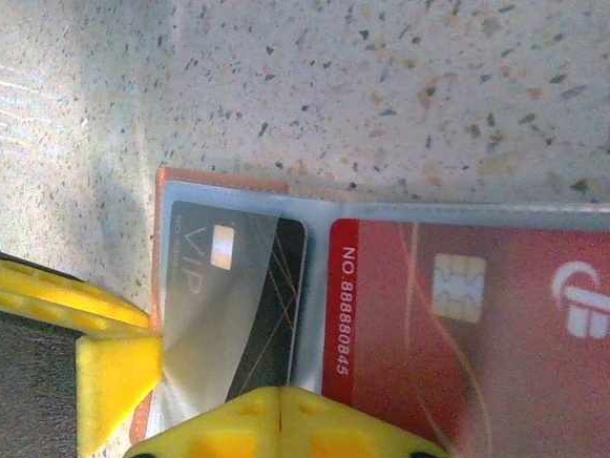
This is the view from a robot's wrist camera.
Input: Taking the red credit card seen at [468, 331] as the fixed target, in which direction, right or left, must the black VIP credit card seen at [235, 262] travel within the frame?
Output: right
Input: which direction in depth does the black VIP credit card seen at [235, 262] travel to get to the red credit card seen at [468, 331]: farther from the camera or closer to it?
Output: closer
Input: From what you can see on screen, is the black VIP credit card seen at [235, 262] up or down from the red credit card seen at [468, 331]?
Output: up
